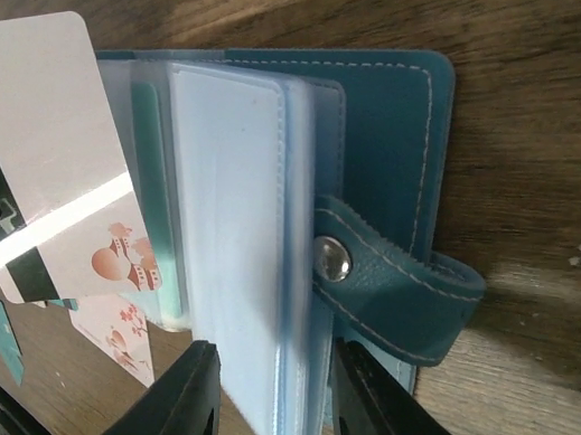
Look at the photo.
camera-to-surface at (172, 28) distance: 12.8 cm
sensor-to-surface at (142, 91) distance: 12.8 cm
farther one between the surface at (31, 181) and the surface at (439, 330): the surface at (31, 181)
